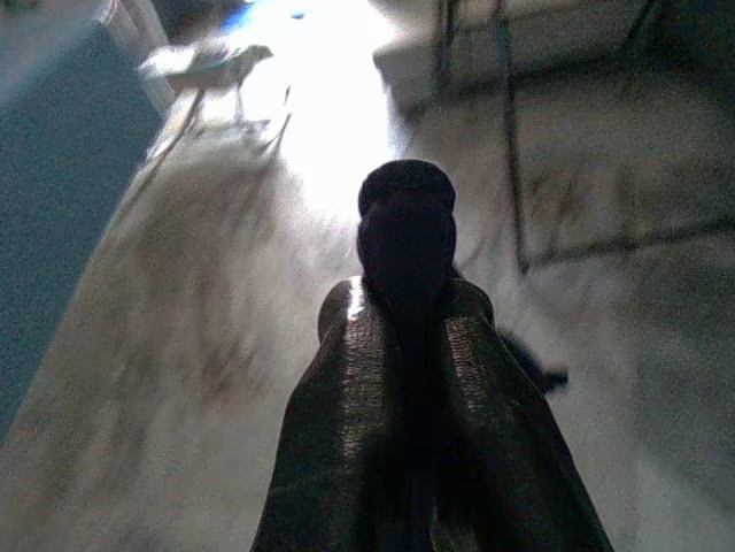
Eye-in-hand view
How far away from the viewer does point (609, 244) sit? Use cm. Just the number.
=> 92.2
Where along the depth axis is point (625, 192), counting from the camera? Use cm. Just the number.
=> 104.0
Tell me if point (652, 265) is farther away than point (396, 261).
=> yes
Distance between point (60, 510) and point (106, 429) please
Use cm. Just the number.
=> 14.3
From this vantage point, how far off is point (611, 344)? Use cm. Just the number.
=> 81.4
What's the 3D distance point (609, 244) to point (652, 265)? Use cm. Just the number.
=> 8.7
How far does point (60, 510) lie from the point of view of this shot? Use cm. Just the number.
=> 81.0
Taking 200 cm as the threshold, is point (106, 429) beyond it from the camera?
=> no
